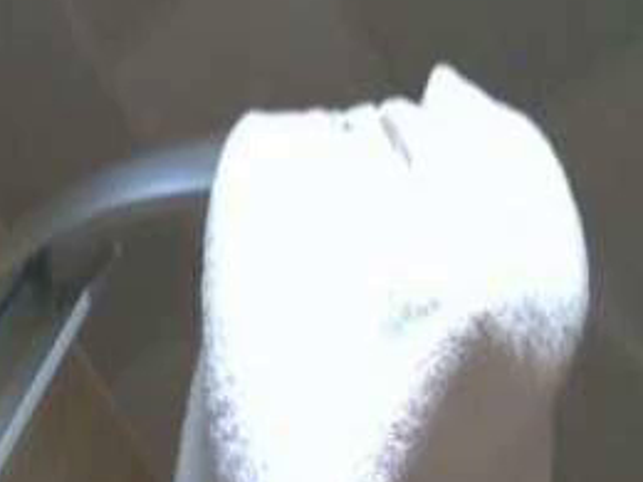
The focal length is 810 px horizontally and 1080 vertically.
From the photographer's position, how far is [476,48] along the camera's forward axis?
93.7cm

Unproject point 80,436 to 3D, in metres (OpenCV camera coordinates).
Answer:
(-0.367, 0.222, 1.198)

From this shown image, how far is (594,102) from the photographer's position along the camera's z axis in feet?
3.074

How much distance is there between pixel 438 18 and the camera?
93.2cm

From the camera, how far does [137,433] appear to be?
4.177ft

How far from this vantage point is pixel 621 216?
3.213ft

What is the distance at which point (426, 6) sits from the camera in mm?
930

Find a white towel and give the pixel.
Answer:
(379, 302)

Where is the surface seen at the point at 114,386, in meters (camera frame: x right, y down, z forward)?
(-0.325, 0.171, 1.244)

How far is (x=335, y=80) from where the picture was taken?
98.4 cm

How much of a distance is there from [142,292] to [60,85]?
25.3 centimetres

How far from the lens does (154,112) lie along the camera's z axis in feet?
3.424
